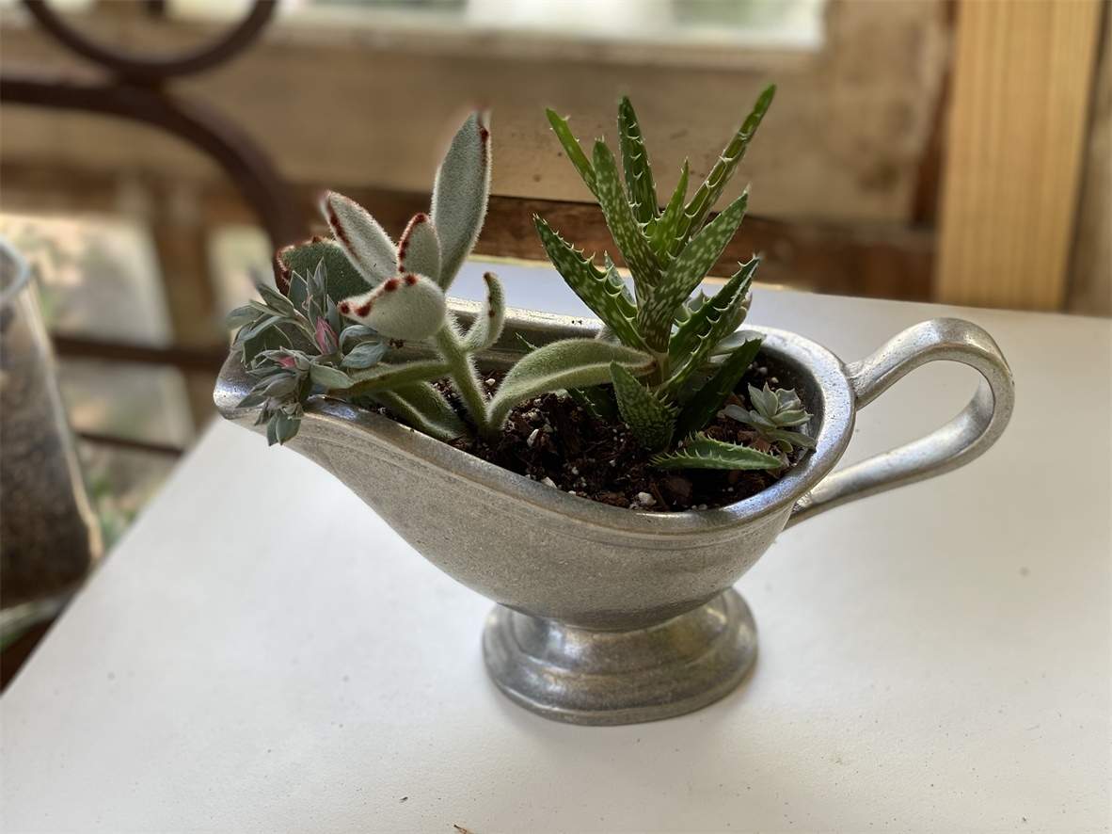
Determine the length of the gravy boat handle seen at [939, 441]. Measure in centimeters.

7.2

From where this photo was taken, how far away is the silver gravy boat seen at [619, 563]? Measure in centimeters.

47.8

So how far away from us is the gravy boat handle seen at [939, 441] in this picture? Measure in centimeters.

51.9

